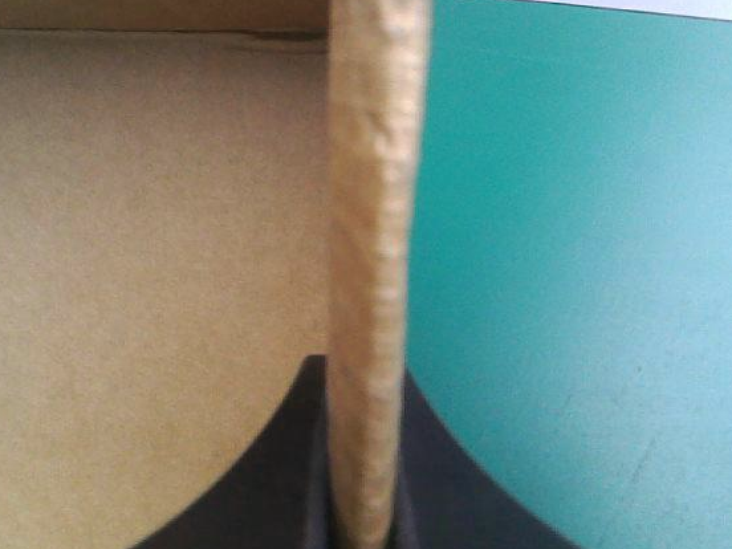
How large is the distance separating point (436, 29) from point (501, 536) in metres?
0.514

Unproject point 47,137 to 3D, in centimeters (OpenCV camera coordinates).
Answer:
(-9.0, -3.9, 18.1)

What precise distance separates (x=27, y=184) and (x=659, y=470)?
0.326m

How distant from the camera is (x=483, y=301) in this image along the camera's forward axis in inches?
16.56

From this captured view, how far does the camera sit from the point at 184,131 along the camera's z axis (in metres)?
0.179

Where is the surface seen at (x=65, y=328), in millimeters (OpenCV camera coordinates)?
(-85, 15, 186)

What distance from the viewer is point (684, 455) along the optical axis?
35.2 cm

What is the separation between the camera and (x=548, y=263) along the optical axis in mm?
417

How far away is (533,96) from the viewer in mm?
472

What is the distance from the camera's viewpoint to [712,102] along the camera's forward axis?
0.425 metres

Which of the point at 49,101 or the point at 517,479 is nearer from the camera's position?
the point at 49,101

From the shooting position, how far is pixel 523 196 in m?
0.442

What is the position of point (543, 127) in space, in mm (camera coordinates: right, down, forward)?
(124, -103, 459)

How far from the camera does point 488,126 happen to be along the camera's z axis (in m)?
0.474

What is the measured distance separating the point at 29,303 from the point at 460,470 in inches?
5.84

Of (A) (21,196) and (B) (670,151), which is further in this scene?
(B) (670,151)

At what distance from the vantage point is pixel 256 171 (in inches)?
7.03

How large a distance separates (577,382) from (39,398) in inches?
11.43

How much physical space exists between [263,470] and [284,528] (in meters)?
0.013

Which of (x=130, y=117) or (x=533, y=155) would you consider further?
(x=533, y=155)

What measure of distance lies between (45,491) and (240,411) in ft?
0.198
